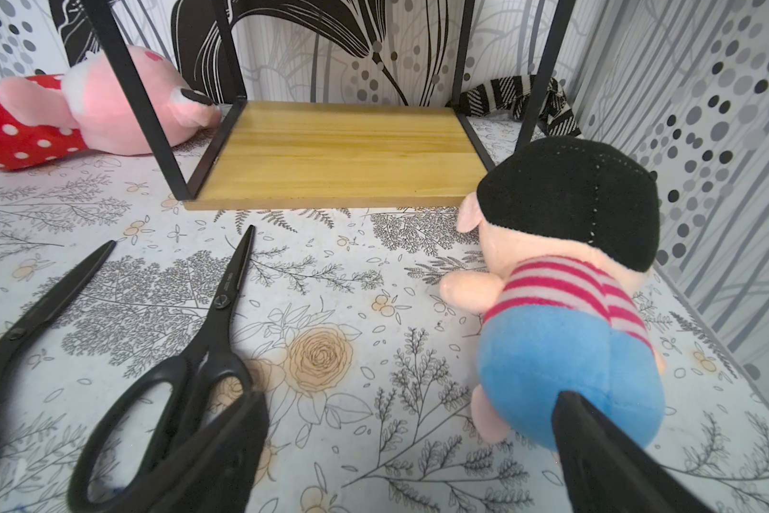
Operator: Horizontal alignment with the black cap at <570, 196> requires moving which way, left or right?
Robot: Right
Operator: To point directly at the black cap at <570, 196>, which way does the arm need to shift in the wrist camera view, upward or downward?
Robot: Up
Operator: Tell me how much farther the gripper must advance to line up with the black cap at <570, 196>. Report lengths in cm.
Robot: Roughly 11.0 cm
